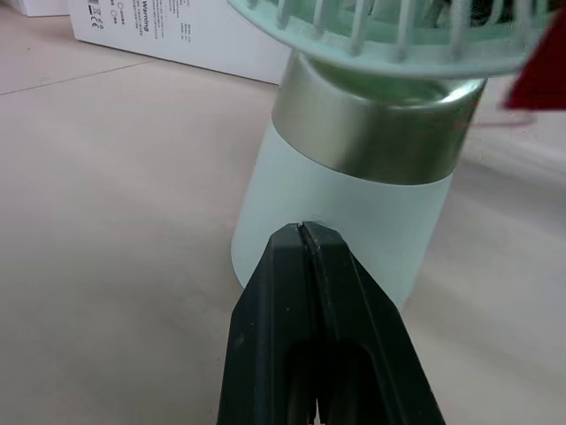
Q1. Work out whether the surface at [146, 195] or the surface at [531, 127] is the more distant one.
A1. the surface at [531, 127]

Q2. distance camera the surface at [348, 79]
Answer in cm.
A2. 8.9 cm

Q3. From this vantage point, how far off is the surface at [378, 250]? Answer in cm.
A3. 10.9 cm

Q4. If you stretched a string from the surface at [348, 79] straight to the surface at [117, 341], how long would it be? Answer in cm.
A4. 10.5 cm

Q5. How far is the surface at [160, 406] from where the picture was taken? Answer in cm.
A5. 9.7 cm

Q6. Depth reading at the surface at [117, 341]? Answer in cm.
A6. 11.0 cm

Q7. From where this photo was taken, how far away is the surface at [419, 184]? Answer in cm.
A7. 10.4 cm

